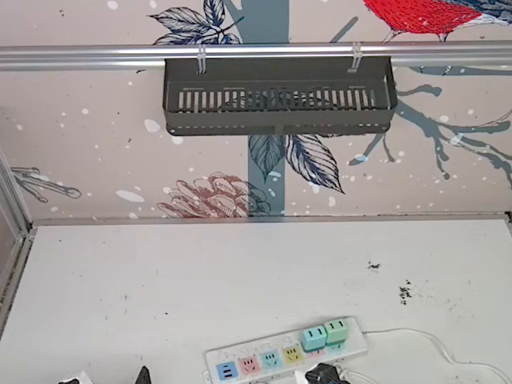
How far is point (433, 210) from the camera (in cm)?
126.8
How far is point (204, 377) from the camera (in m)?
0.965
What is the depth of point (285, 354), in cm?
97.6
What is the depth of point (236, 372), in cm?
95.0
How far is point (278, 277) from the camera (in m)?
1.132
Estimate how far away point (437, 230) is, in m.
1.225
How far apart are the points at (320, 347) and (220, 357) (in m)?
0.186
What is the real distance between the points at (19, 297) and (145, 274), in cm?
26.8
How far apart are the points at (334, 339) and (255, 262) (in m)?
0.275
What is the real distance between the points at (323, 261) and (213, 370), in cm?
36.4
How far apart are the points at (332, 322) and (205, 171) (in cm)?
46.0
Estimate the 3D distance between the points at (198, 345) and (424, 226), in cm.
63.2
